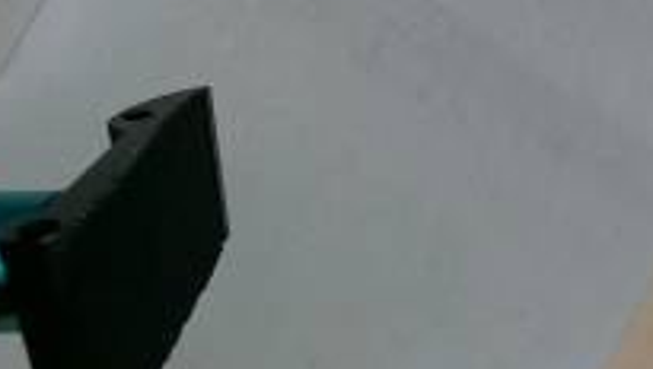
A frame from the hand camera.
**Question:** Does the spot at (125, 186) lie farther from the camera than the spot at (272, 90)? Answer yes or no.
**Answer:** no

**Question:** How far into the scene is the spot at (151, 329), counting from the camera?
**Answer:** Depth: 0.087 metres.

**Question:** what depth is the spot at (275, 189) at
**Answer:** Looks like 0.287 metres.

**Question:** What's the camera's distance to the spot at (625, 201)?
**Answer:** Approximately 0.267 metres.

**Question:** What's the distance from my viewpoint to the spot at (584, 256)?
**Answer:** Roughly 0.270 metres.

